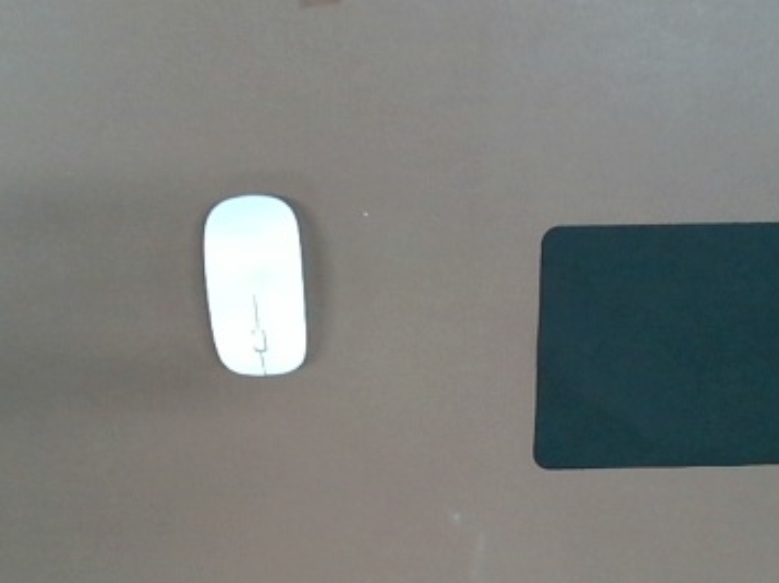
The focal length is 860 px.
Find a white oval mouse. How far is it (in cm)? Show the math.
Position in the image: (251, 229)
Edges: (247, 194), (262, 374)
Span in pixels = sqrt((262 - 247)^2 + (374 - 194)^2) = 181 px
Real span ≈ 11.1 cm
Depth = focal length * real span / span in pixels = 860 * 11.1 / 181 = 52.7 cm
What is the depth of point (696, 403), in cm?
54.9
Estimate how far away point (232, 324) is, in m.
0.523
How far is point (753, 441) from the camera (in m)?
0.556
